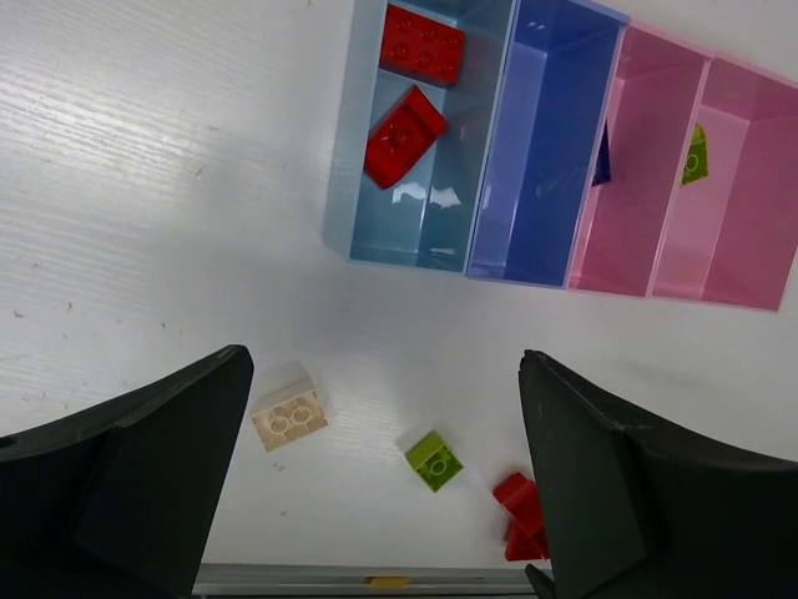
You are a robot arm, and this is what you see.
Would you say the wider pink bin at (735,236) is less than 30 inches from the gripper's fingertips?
yes
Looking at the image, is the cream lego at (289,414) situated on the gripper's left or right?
left
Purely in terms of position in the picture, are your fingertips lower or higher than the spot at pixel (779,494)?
higher
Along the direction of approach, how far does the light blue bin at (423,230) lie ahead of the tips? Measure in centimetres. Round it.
18 centimetres
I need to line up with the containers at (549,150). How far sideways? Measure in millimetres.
right 109 millimetres
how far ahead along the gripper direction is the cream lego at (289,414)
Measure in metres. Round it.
0.07 metres
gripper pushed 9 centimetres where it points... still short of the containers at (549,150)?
yes
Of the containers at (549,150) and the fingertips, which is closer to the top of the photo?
the containers at (549,150)
